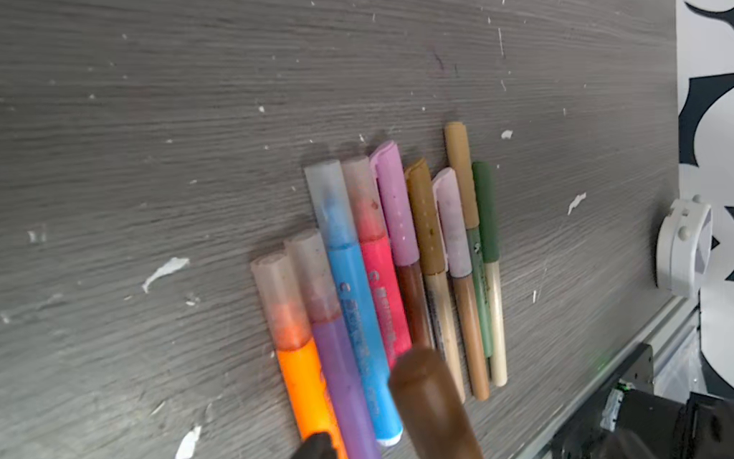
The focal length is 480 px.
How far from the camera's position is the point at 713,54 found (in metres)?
0.540

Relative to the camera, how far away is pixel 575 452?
0.379 metres

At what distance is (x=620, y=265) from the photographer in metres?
0.439

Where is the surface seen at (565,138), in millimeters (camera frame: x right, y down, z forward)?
(160, -68, 359)

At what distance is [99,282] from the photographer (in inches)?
7.01

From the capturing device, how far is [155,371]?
0.191 m

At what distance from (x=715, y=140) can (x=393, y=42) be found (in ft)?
1.810

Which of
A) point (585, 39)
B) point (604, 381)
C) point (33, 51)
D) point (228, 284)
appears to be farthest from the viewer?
point (604, 381)

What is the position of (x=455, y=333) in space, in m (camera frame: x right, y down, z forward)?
(0.056, 0.058, 0.292)

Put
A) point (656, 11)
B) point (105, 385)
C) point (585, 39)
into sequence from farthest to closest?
point (656, 11) → point (585, 39) → point (105, 385)

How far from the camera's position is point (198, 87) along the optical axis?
189 mm

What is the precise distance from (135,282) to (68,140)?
47mm

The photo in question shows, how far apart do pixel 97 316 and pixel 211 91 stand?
3.16 inches

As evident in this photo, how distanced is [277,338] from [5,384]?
0.079m

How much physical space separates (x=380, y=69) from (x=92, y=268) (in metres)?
0.141

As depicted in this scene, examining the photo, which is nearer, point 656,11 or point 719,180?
point 656,11

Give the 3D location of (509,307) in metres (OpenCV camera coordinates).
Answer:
(0.100, 0.050, 0.325)

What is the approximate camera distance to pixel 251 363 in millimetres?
212

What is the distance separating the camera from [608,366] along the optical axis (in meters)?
0.435

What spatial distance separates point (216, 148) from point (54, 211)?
0.168 feet

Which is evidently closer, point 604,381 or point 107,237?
point 107,237

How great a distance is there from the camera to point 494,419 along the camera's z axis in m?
0.323

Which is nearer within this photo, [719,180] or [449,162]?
[449,162]
